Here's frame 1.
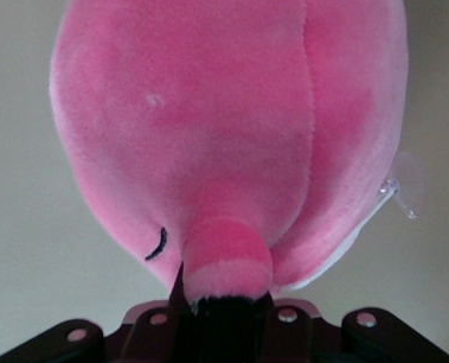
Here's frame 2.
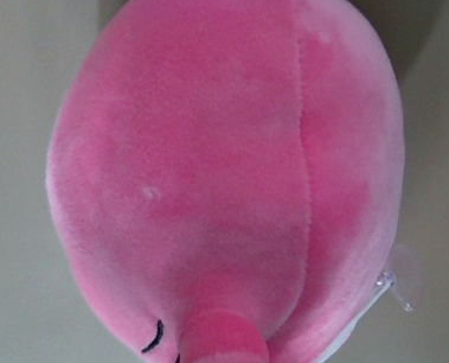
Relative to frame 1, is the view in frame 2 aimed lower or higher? Higher.
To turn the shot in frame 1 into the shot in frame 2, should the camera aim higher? Yes.
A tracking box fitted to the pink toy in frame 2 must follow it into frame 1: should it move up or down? Up.
